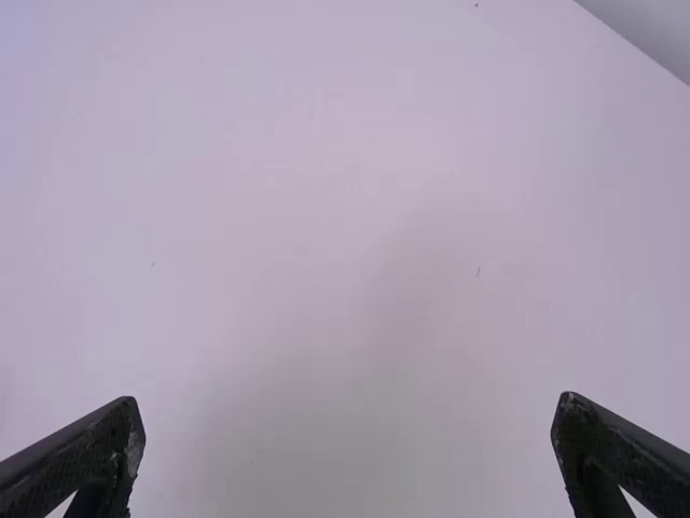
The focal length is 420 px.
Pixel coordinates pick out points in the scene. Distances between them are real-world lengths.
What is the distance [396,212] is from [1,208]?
0.613 feet

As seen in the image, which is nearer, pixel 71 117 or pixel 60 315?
pixel 60 315

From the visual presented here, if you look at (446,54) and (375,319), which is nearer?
(375,319)

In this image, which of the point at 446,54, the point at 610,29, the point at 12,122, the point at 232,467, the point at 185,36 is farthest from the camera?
the point at 610,29

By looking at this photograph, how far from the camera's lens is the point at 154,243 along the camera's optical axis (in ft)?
0.65

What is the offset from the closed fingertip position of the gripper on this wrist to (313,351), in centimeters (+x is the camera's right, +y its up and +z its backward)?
(-1.6, -0.6, -10.3)

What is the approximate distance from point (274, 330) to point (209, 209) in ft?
0.22

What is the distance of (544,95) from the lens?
26.0cm

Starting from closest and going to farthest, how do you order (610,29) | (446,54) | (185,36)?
(185,36) < (446,54) < (610,29)

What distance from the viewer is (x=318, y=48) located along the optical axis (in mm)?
242

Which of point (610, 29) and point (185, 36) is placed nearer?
point (185, 36)

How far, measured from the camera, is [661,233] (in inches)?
9.74

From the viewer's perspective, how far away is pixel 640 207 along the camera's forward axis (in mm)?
250

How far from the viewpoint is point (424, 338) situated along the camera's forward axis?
208 millimetres

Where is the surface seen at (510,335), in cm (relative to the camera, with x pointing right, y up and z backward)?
(8.4, -3.6, -21.6)

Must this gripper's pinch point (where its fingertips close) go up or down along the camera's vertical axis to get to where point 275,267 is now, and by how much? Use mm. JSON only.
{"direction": "up", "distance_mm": 33}

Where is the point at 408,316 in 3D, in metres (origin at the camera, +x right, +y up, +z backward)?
(0.030, -0.026, -0.209)

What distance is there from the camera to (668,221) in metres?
0.25

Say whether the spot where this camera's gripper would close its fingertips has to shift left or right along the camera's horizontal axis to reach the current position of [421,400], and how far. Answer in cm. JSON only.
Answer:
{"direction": "right", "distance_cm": 3.5}

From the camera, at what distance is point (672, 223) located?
0.25 meters

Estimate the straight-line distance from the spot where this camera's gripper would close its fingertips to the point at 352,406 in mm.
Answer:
104

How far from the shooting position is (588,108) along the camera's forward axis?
0.26 m

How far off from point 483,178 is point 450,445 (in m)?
0.14

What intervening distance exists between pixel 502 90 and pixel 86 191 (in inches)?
9.34

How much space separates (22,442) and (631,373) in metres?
0.29

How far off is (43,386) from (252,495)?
99 mm

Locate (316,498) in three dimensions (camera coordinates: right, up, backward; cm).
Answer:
(-1.3, -10.1, -18.2)
